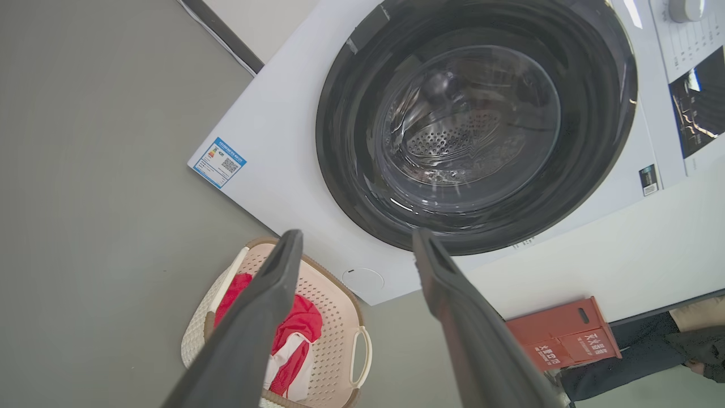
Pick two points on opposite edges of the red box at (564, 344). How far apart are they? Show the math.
True size ≈ 29.5 cm
Edge pixels: (554, 308), (571, 365)
Size in the image = √((571 − 554)² + (365 − 308)²) = 59 px
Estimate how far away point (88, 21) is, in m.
0.580
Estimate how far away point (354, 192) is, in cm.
52.9
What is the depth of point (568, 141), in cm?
43.6
